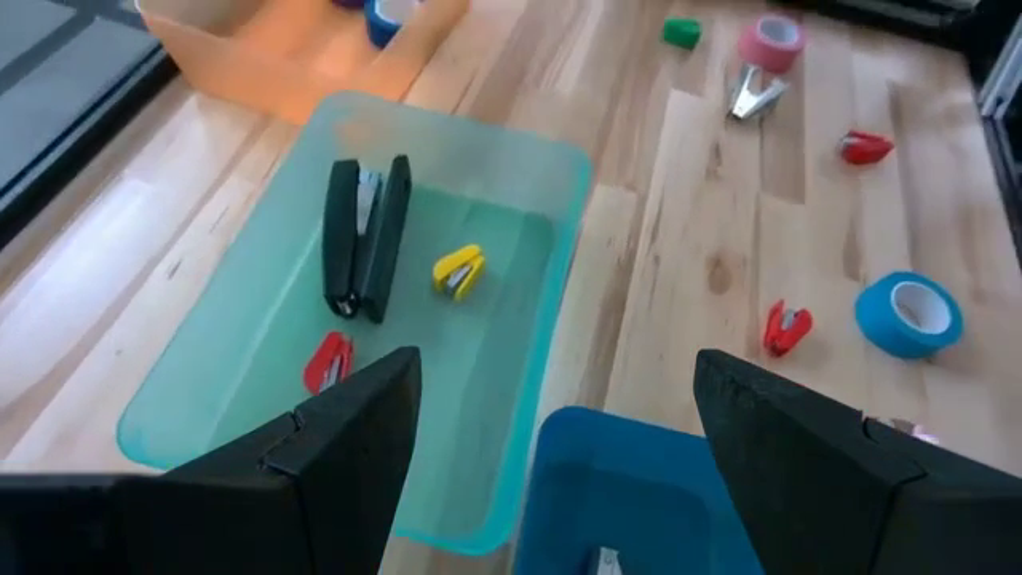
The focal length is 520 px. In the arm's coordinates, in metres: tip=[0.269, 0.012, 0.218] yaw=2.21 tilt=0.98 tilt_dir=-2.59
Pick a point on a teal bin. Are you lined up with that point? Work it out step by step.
Teal bin: at (499, 178)
Where the gripper would land if lowered straight down: (489, 539)
Offset right in the picture ≈ 0.000 m
Offset up in the picture ≈ 0.253 m
Picture right, in the arm's axes = (cos(yaw), sin(yaw)) = (cos(2.21), sin(2.21)) = (-0.597, 0.803)
Picture up, in the arm's axes = (-sin(yaw), cos(yaw)) = (-0.803, -0.597)
Move = offset right * picture right + offset up * picture up = 0.000 * (-0.597, 0.803) + 0.253 * (-0.803, -0.597) = (-0.203, -0.151) m
Goal = tip + move = (0.269, 0.012) + (-0.203, -0.151) = (0.066, -0.139) m
Distance to move = sqrt((-0.203)^2 + (-0.151)^2) = 0.253 m
Lined up (within 0.02 m)? 0.253 >= 0.02, so no
